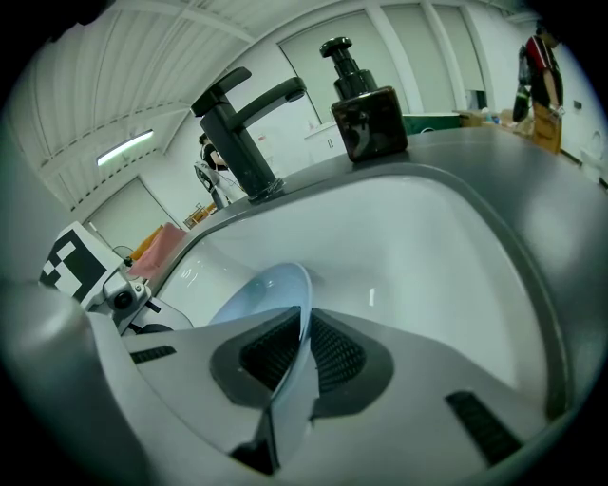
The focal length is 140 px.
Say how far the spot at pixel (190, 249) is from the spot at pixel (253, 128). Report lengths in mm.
Straight line: 2990 mm.
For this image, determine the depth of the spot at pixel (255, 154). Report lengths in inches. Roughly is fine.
7 in from the camera.
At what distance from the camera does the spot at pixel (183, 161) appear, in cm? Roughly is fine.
Its depth is about 282 cm.
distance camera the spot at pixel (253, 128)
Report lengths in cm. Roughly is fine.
Roughly 224 cm from the viewpoint.
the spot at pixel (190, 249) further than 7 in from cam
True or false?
true
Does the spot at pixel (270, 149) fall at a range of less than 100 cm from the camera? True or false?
false
